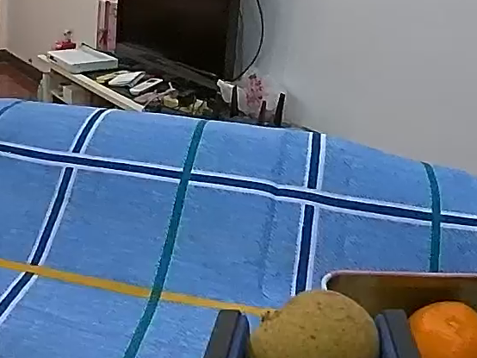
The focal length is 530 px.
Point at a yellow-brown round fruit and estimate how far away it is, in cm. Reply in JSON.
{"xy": [312, 352], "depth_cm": 10.3}
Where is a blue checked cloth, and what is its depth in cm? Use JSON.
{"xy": [169, 216], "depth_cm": 30.9}
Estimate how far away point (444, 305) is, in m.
0.239
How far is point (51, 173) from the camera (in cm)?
31.6
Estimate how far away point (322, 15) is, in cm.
158.9
